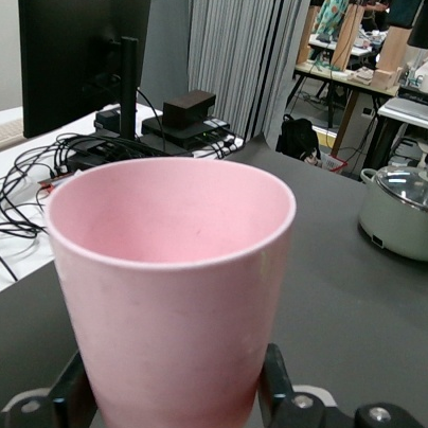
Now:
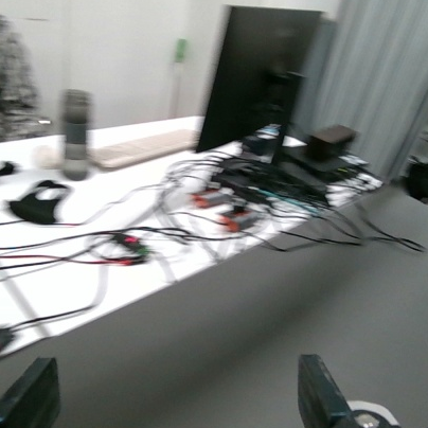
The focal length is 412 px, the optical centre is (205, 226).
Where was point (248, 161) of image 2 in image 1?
[100, 138]
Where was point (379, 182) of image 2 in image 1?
[241, 141]
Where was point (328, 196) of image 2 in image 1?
hidden
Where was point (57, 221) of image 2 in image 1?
out of view
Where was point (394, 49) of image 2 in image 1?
[249, 10]
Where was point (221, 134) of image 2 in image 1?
[59, 112]
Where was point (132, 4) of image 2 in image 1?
out of view
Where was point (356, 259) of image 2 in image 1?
hidden
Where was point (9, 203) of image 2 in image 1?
out of view
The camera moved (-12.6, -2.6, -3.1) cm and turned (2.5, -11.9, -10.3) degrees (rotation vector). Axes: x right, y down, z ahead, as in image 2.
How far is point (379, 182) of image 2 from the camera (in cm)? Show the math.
In image 1: (241, 141)
Lens distortion: small
Corrected for the turn = (241, 141) rotated by (-2.5, 11.9, 10.3) degrees = (343, 172)
Parallax in x = 343 - 379 = -36 px
Pixels from centre = 343 - 205 = 138 px
Depth = (focal length * move right - pixels from centre * move ahead) / parallax = (412 * (-12.6) - 138 * (-3.1)) / (-36) = (-5191.2 - (-427.8)) / (-36) = -4763.4 / (-36) = 132.3 cm
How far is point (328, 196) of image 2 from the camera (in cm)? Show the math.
In image 1: hidden, so can't triangulate
Depth by eye ≈ 119.4 cm
